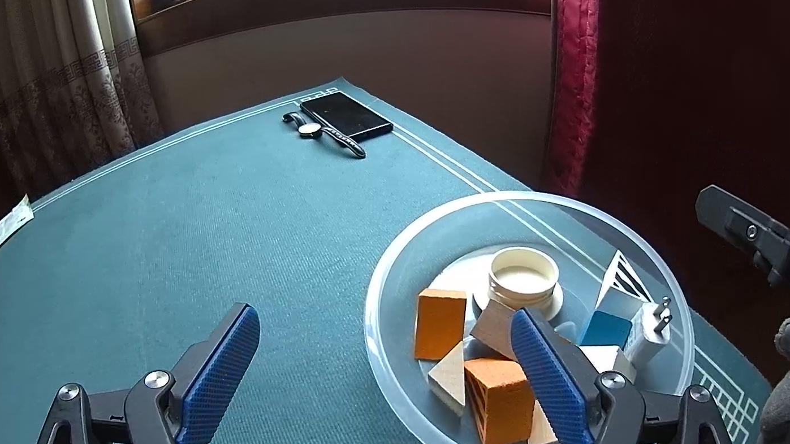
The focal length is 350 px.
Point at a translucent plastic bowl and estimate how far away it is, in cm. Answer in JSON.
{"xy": [575, 234], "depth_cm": 26.9}
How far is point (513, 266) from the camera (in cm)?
22.3
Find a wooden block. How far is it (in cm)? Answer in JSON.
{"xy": [440, 308], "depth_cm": 20.5}
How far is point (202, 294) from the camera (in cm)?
25.2
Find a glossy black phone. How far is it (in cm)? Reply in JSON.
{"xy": [340, 112], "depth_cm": 48.6}
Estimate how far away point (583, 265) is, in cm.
25.1
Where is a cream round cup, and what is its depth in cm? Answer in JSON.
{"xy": [522, 275], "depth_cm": 21.8}
